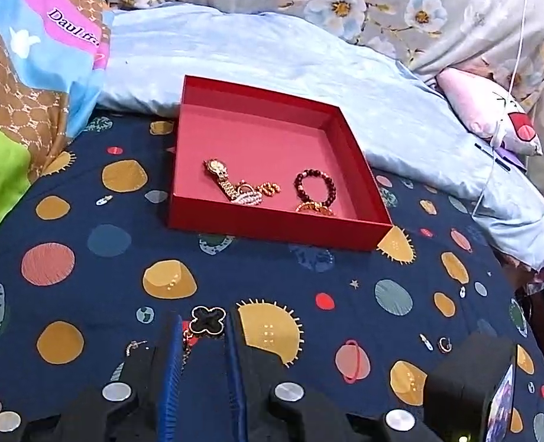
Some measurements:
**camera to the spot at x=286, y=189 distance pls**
Around 44.5cm.

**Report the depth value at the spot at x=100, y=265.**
Somewhere near 28.5cm.

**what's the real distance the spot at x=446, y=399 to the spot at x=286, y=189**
34.8cm

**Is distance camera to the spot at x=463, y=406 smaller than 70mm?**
nope

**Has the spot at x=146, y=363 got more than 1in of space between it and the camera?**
yep

